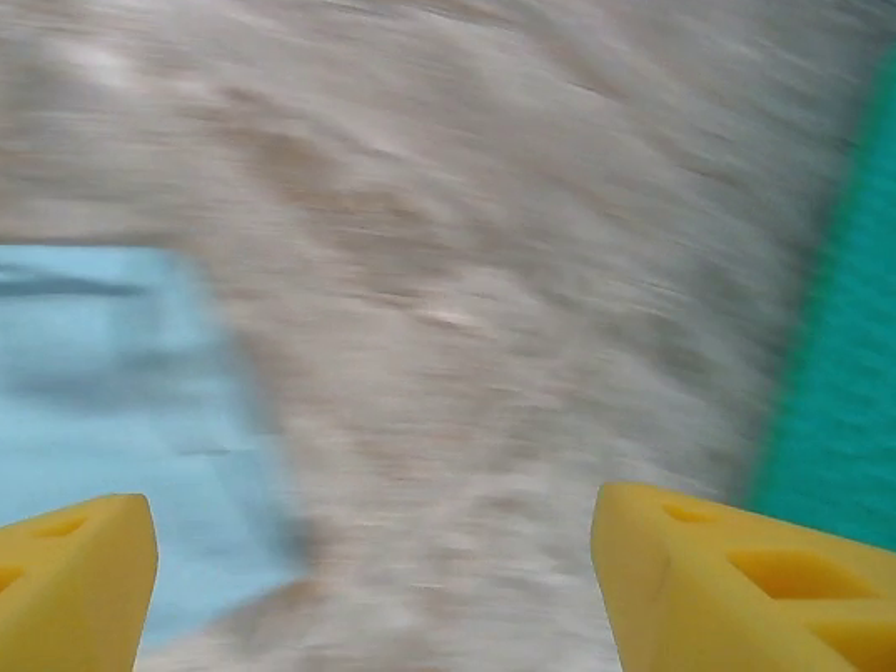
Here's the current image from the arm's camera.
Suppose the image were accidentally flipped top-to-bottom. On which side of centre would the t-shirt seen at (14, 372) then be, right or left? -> left
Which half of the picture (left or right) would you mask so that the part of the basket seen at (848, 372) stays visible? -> left
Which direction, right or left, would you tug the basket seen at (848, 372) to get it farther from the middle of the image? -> right
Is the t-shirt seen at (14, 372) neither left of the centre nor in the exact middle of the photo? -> no
